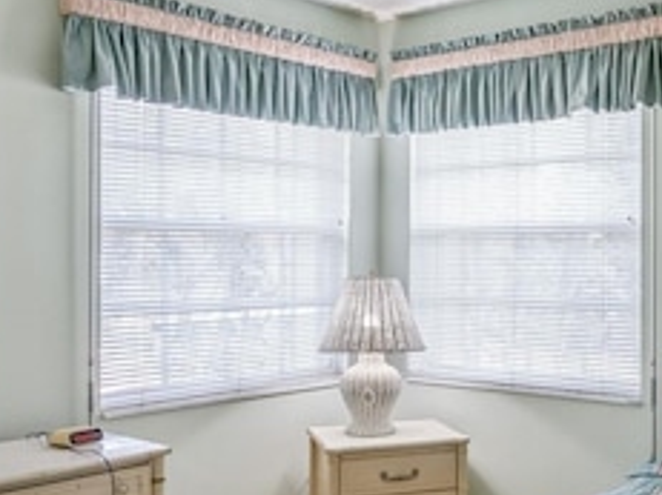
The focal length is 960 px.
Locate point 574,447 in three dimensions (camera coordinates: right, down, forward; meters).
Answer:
(1.02, 0.84, 3.90)

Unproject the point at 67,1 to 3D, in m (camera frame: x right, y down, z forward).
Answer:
(-0.89, -0.86, 3.62)

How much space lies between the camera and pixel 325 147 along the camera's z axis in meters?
4.56

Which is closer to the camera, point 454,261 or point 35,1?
point 35,1

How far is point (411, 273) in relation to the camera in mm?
4598

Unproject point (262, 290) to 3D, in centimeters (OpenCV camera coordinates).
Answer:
(-28, 19, 431)

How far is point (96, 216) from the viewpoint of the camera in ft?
12.3

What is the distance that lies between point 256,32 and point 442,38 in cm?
88

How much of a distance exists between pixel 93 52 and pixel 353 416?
67.4 inches

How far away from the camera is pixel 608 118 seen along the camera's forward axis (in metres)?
3.86

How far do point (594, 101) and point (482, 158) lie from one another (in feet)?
2.30

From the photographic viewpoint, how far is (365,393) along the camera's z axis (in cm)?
398

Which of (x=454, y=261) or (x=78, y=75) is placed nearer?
(x=78, y=75)

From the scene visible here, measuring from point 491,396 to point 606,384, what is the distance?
22.9 inches

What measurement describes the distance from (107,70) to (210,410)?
1.39 meters

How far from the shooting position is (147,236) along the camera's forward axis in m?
3.94

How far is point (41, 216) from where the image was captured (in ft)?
11.9

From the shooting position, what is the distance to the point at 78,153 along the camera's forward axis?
3.73 meters

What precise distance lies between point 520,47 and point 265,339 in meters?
1.67

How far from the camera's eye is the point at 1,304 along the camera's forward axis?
3513 millimetres
